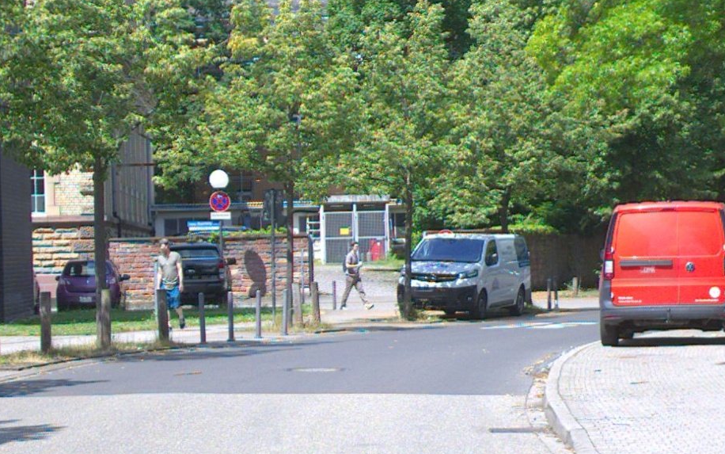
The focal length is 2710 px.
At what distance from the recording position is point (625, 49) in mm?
44359

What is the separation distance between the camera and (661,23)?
4364 cm

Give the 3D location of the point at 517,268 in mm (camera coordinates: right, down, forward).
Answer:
(3480, 919, 61001)

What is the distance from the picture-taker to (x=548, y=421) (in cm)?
2257

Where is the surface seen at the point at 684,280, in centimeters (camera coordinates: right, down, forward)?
(397, 65, 3338)

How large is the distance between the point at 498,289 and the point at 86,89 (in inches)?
1048

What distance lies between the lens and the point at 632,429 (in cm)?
2012

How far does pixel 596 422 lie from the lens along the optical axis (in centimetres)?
2066

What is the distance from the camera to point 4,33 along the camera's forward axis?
114 feet

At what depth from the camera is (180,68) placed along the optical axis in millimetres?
39273

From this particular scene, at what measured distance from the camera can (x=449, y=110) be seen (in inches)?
2273

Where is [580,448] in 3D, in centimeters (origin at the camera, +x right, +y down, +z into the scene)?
(157, 158, 1956)

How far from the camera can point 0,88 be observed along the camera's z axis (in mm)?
35083
